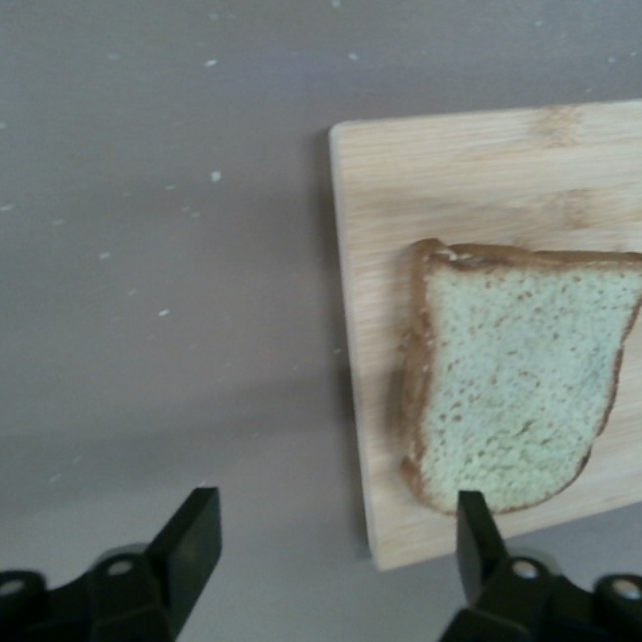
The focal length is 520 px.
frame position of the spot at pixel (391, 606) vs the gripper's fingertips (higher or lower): lower
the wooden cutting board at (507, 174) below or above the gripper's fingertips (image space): above
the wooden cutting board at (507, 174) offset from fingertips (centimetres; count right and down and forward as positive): [+7, -12, +8]
